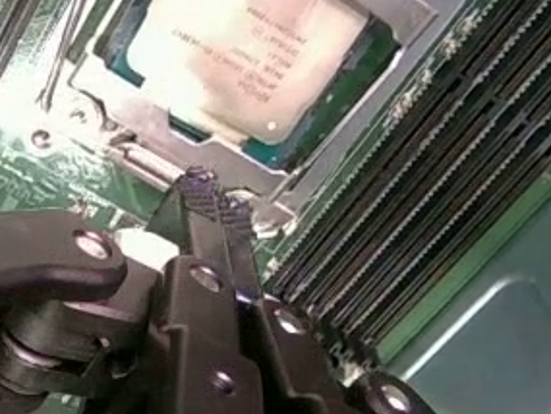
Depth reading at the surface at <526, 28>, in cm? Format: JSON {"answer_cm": 19.1}
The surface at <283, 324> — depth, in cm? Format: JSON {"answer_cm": 12.6}
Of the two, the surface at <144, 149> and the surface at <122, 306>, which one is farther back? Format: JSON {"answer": "surface at <144, 149>"}
